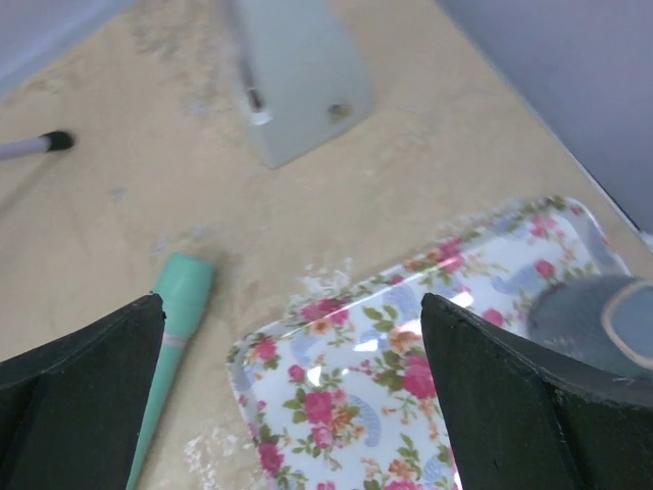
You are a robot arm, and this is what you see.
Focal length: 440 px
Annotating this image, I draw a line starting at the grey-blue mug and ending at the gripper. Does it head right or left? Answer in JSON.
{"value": "left"}
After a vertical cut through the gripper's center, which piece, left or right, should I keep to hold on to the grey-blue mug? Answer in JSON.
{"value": "right"}
